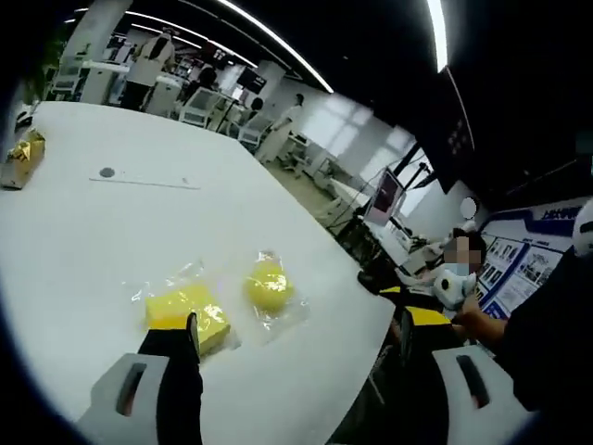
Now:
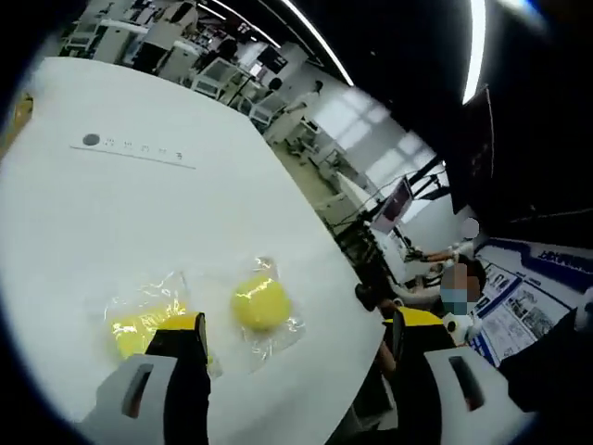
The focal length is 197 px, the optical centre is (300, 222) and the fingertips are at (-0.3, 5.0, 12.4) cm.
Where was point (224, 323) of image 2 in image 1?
[237, 303]
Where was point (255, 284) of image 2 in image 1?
[261, 271]
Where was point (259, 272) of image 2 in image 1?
[264, 262]
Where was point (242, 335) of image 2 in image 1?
[254, 313]
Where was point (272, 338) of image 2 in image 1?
[282, 316]
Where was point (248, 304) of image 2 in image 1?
[257, 287]
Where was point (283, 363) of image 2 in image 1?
[295, 338]
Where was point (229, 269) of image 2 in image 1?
[238, 262]
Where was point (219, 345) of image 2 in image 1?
[235, 321]
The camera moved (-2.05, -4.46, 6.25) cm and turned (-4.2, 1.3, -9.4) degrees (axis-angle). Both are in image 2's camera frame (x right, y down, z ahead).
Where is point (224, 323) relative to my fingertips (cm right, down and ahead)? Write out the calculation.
In image 1: (237, 303)
Lens distortion: too large to triangulate
Estimated depth ≈ 22.0 cm
Right of the camera ≈ -9.9 cm
Down from the camera ≈ 13.2 cm
From the fingertips = (right, down, depth) − fingertips = (-9.9, 13.2, 22.0) − (-0.3, 5.0, 12.4) = (-9.6, 8.2, 9.6) cm
Would the fingertips close on that exact spot? no
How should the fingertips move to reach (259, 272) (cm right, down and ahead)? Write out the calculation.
In image 1: (264, 262)
Lens distortion: small
With the camera's turn undone = (264, 262) rotated by (4.2, -1.3, 9.4) degrees = (255, 241)
Disparity in y = 241 − 272 = -31 px
Pixels from centre = 241 − 222 = 19 px
Depth = (focal length × move down − pixels from centre × move ahead) / disparity = (197 × (-4.46) − 19 × 6.25) / (-31) = (-878.62 − 118.75) / (-31) = -997.37 / (-31) = 32.2 cm
Right of the camera ≈ -6.9 cm
Down from the camera ≈ 8.4 cm
From the fingertips = (right, down, depth) − fingertips = (-6.9, 8.4, 32.2) − (-0.3, 5.0, 12.4) = (-6.6, 3.4, 19.8) cm
Would the fingertips close on that exact spot? no
